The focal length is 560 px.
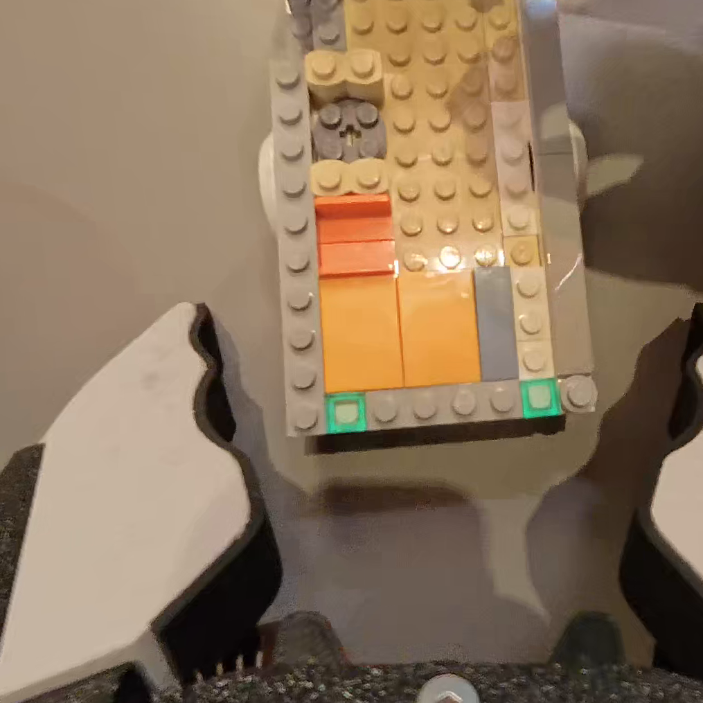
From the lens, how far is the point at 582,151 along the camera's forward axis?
0.395 feet

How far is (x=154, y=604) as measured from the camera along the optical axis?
0.224 ft

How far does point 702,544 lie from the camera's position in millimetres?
62

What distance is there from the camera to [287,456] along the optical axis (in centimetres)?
14.3

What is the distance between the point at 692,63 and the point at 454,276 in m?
0.097

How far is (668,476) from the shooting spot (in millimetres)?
71

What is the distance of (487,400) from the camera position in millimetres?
113

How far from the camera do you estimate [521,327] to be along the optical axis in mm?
115

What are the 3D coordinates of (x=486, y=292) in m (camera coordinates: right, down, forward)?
(0.030, -0.013, 0.114)

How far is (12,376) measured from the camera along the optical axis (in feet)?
0.504

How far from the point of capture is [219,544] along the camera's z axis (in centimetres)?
7.4

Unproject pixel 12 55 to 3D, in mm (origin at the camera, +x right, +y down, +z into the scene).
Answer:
(-83, -77, 160)

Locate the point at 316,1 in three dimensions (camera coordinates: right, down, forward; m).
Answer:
(-0.006, -0.083, 0.132)
